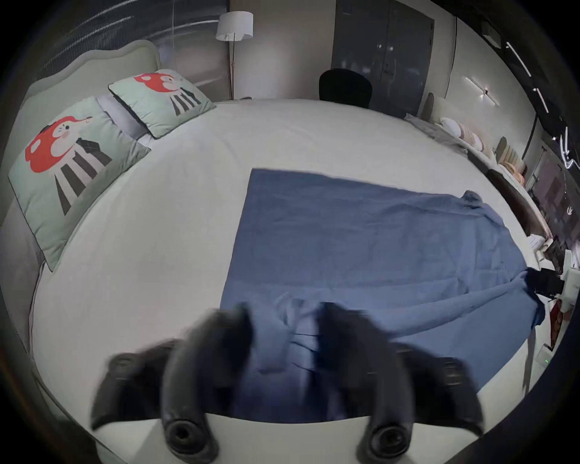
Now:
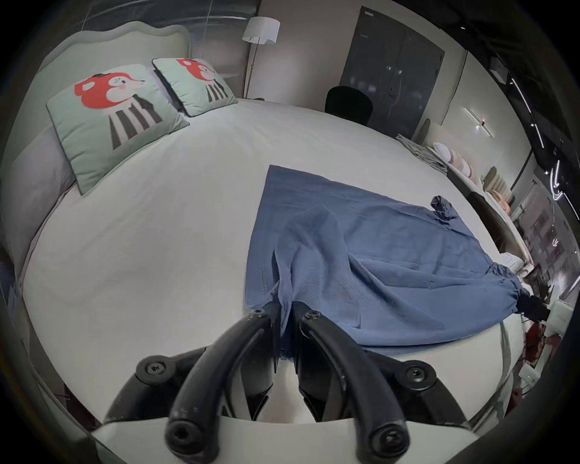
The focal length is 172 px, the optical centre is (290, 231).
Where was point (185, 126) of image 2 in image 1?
[145, 155]
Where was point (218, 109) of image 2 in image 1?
[190, 121]
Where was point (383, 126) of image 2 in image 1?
[385, 107]
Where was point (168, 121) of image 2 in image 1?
[119, 157]
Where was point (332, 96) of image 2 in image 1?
[325, 82]
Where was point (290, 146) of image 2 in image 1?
[266, 160]
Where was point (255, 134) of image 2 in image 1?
[219, 151]
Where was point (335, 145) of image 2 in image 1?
[334, 144]
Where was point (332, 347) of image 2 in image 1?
on the gripper
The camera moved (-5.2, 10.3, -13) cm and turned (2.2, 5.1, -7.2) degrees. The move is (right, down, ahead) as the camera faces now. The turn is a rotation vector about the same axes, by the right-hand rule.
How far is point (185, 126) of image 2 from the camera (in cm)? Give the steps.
Same point in image 1: (145, 155)
Lens distortion: too large to triangulate
Depth: about 44.0 cm
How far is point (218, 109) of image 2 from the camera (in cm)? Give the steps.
Same point in image 1: (190, 121)
Lens distortion: too large to triangulate
Depth: about 63.5 cm
